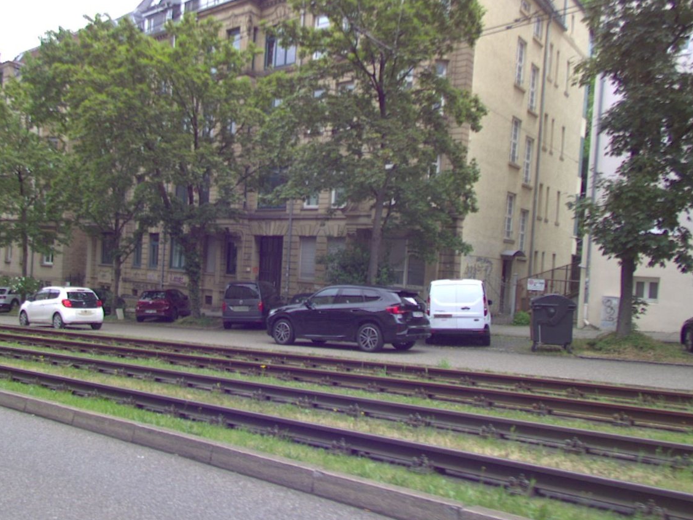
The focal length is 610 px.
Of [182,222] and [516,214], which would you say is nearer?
[182,222]

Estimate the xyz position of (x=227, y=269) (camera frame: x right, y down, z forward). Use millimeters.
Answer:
(-6282, 468, 31631)

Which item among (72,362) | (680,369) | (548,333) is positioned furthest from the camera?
(548,333)

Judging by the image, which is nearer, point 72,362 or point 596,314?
point 72,362

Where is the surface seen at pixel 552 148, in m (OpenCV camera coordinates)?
(10.43, -5.54, 33.44)

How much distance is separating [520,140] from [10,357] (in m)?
24.7

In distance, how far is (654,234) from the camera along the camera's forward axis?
14824 mm

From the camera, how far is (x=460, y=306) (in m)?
17.4

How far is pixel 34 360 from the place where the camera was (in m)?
10.2

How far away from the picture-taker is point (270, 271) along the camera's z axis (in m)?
30.7

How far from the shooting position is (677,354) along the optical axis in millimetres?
14787

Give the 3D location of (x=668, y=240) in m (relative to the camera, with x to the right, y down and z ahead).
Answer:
(6.86, -0.40, 14.31)

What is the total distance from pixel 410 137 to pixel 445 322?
5.33 m

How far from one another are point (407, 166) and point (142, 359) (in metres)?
12.1

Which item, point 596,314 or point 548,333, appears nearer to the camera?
point 548,333

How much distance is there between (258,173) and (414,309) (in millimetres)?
14245

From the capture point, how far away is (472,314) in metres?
17.3

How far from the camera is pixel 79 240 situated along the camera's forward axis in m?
41.6

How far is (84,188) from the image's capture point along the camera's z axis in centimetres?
2584

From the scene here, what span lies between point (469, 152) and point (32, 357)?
18.7 m

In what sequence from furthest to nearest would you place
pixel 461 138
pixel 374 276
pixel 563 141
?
pixel 563 141
pixel 461 138
pixel 374 276

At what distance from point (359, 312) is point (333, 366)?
4.36 metres

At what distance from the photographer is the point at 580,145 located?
37344mm
